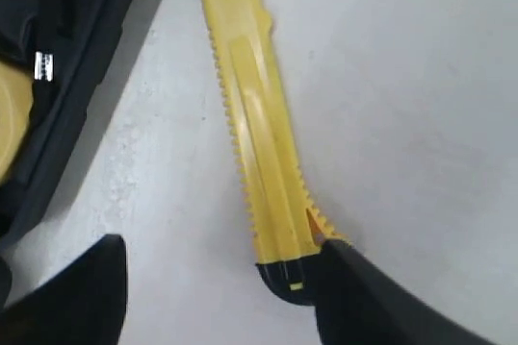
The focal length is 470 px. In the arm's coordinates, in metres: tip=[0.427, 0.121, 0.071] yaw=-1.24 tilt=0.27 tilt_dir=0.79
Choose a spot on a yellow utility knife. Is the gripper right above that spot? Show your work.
Yellow utility knife: pixel (290, 227)
Where the gripper would land: (232, 211)
Gap right in the image ≈ 0.024 m
Gap up in the image ≈ -0.002 m
Image right, in the arm's axes = (cos(yaw), sin(yaw)) = (cos(-1.24), sin(-1.24)) = (0.325, -0.946)
Image up, in the arm's axes = (-sin(yaw), cos(yaw)) = (0.946, 0.325)
Move = gap right × image right + gap up × image up = 0.024 × (0.325, -0.946) + (-0.002) × (0.946, 0.325) = (0.006, -0.023) m
New position = tip + move = (0.427, 0.121) + (0.006, -0.023) = (0.433, 0.098) m
Distance to move = √(0.006² + (-0.023)²) = 0.024 m
Lined up (within 0.02 m)? 0.024 ≥ 0.02, so no
